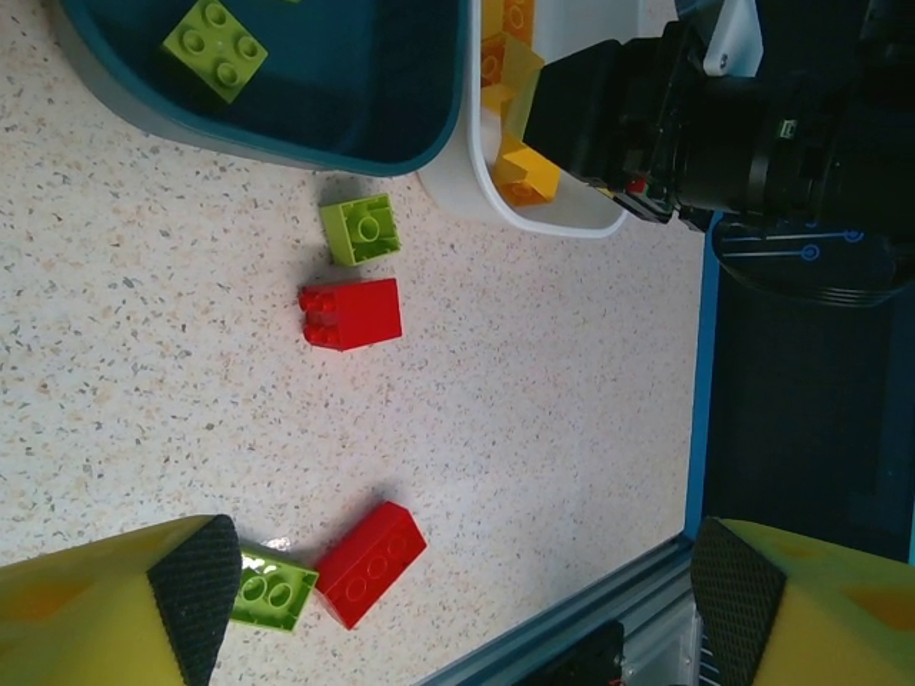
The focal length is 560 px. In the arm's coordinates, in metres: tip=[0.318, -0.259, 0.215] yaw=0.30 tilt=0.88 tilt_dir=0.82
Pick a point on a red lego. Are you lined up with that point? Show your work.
Red lego: at (386, 542)
Going straight down, the gripper lands at: (122, 397)
Error right in the image ≈ 0.122 m
Error up in the image ≈ -0.095 m
Image right, in the arm's axes = (cos(yaw), sin(yaw)) = (cos(0.30), sin(0.30)) = (0.955, 0.296)
Image up, in the arm's axes = (-sin(yaw), cos(yaw)) = (-0.296, 0.955)
Move = error right × image right + error up × image up = 0.122 × (0.955, 0.296) + (-0.095) × (-0.296, 0.955) = (0.145, -0.055) m
Target = tip + move = (0.318, -0.259) + (0.145, -0.055) = (0.463, -0.314) m
Distance to move = √(0.145² + (-0.055)²) = 0.155 m
Lined up (within 0.02 m)? 0.155 ≥ 0.02, so no
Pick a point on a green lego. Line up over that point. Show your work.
Green lego: at (360, 227)
Going straight down, the gripper lands at: (122, 397)
Error right in the image ≈ 0.112 m
Error up in the image ≈ 0.080 m
Image right, in the arm's axes = (cos(yaw), sin(yaw)) = (cos(0.30), sin(0.30)) = (0.955, 0.296)
Image up, in the arm's axes = (-sin(yaw), cos(yaw)) = (-0.296, 0.955)
Move = error right × image right + error up × image up = 0.112 × (0.955, 0.296) + 0.080 × (-0.296, 0.955) = (0.083, 0.110) m
Target = tip + move = (0.318, -0.259) + (0.083, 0.110) = (0.401, -0.149) m
Distance to move = √(0.083² + 0.110²) = 0.138 m
Already lined up (within 0.02 m)? 0.138 ≥ 0.02, so no
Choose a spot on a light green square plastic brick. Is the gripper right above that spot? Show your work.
Light green square plastic brick: at (275, 592)
Going straight down, the gripper lands at: (122, 397)
Error right in the image ≈ 0.063 m
Error up in the image ≈ -0.108 m
Image right, in the arm's axes = (cos(yaw), sin(yaw)) = (cos(0.30), sin(0.30)) = (0.955, 0.296)
Image up, in the arm's axes = (-sin(yaw), cos(yaw)) = (-0.296, 0.955)
Move = error right × image right + error up × image up = 0.063 × (0.955, 0.296) + (-0.108) × (-0.296, 0.955) = (0.092, -0.084) m
Target = tip + move = (0.318, -0.259) + (0.092, -0.084) = (0.410, -0.343) m
Distance to move = √(0.092² + (-0.084)²) = 0.125 m
Lined up (within 0.02 m)? 0.125 ≥ 0.02, so no
